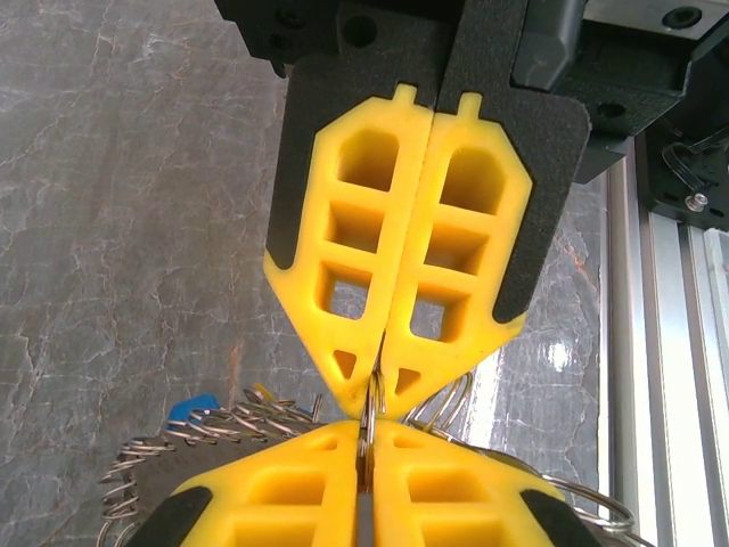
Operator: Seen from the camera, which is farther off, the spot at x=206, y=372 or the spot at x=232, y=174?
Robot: the spot at x=232, y=174
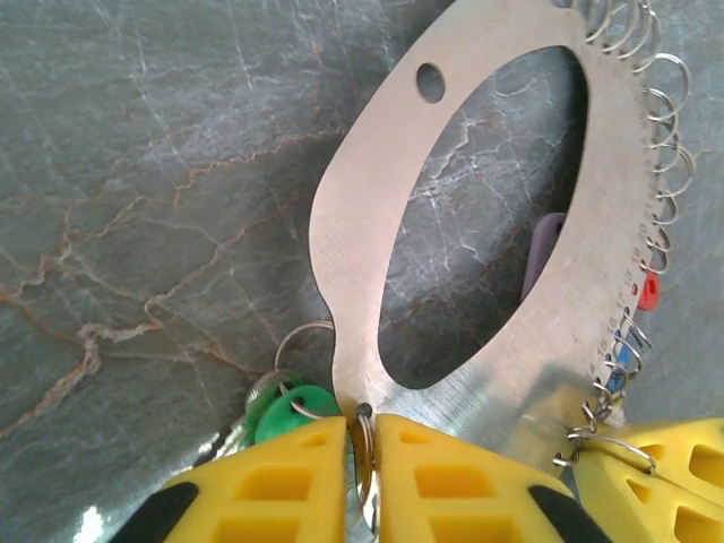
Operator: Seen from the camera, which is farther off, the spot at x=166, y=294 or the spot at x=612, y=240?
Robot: the spot at x=612, y=240
